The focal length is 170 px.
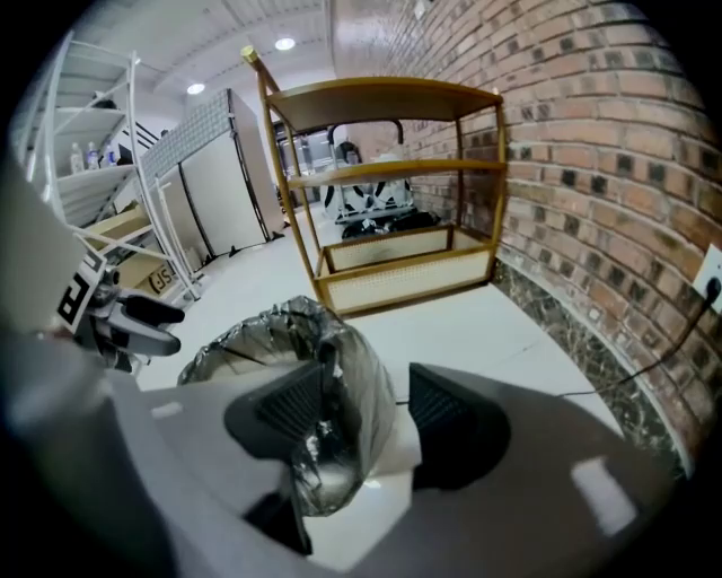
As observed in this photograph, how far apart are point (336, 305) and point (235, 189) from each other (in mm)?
1848

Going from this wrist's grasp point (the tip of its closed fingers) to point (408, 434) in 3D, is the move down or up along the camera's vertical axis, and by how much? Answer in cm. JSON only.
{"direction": "down", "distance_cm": 26.3}

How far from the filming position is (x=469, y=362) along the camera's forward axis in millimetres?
380

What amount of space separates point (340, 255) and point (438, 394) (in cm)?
72.1

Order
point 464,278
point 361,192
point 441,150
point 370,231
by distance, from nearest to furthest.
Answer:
point 464,278, point 441,150, point 370,231, point 361,192

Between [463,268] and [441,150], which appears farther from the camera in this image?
[441,150]

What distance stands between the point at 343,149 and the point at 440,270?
147.84 inches

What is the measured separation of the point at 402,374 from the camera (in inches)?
15.61

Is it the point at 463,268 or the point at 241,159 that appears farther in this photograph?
the point at 241,159

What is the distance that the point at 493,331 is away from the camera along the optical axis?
1.440 ft

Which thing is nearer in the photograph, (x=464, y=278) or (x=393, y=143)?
(x=464, y=278)

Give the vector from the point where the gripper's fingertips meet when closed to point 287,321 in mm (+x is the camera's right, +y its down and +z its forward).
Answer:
(-84, -7, 83)

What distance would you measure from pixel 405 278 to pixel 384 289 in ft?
0.252

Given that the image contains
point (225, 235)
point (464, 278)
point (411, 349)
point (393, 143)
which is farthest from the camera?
point (225, 235)

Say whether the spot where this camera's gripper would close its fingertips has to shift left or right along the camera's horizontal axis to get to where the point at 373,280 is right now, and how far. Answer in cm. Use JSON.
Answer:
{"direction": "right", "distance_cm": 3.7}

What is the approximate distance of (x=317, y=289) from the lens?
0.500 metres

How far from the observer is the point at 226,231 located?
64.26 inches

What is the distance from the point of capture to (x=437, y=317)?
1.748ft

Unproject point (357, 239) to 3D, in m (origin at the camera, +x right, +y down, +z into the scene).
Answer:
(-0.031, -0.185, 0.727)

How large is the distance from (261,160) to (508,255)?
258.9 centimetres

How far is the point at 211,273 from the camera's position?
1341 mm

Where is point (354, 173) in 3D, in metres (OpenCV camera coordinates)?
(-0.021, -0.249, 0.349)

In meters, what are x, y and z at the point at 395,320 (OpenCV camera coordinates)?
(0.105, 0.126, 0.556)

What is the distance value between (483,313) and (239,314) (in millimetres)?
1037

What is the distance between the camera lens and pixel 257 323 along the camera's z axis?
18.7cm

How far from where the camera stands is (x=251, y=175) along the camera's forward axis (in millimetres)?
1421

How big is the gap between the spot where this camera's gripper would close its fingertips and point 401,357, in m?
0.380
